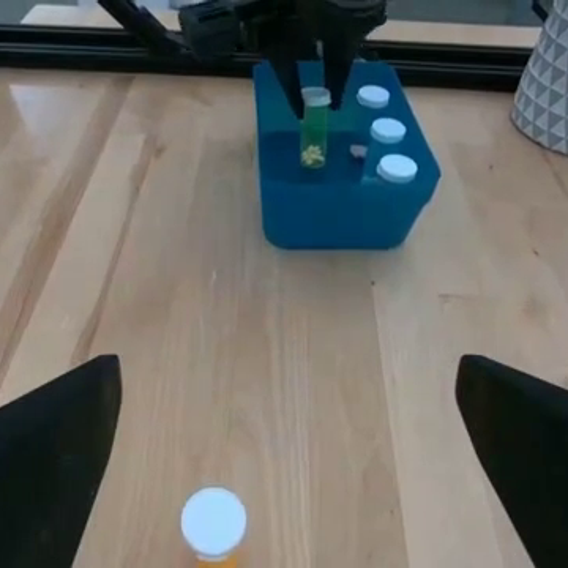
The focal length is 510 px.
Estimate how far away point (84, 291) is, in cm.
35.9
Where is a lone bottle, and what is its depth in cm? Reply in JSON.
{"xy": [212, 523], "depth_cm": 20.1}
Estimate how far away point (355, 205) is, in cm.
35.3
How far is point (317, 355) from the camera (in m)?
0.327
